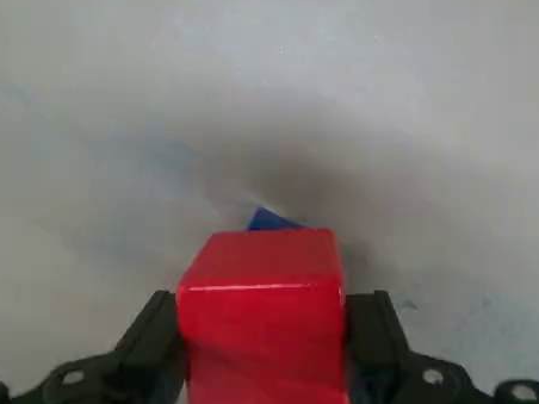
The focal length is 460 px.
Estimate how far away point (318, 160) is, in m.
0.232
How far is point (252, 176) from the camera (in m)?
0.234
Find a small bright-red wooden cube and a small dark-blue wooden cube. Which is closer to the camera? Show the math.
Small bright-red wooden cube: pixel (264, 327), depth ≈ 12.0 cm
Small dark-blue wooden cube: pixel (271, 219), depth ≈ 23.1 cm
Compare the depths: 12.0 < 23.1
Closer: small bright-red wooden cube
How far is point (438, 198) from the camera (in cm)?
23.4
